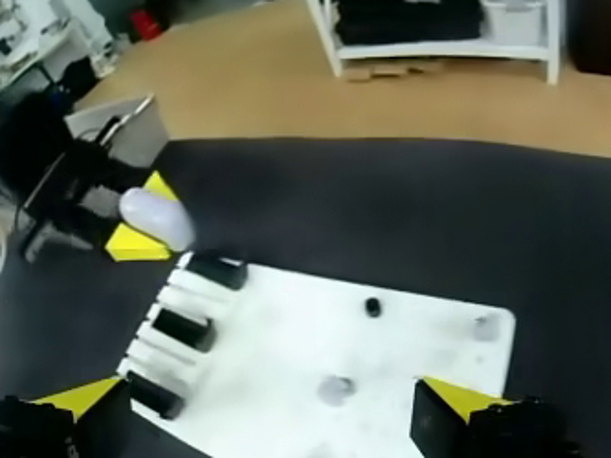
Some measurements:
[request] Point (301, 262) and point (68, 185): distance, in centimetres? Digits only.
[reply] 20.1
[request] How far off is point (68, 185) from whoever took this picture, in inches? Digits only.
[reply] 9.9
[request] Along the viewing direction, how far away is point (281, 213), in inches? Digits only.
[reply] 14.8
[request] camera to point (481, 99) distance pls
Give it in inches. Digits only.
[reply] 61.2
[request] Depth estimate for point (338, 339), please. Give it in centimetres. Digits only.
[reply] 26.7
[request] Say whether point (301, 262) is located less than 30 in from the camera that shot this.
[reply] Yes.
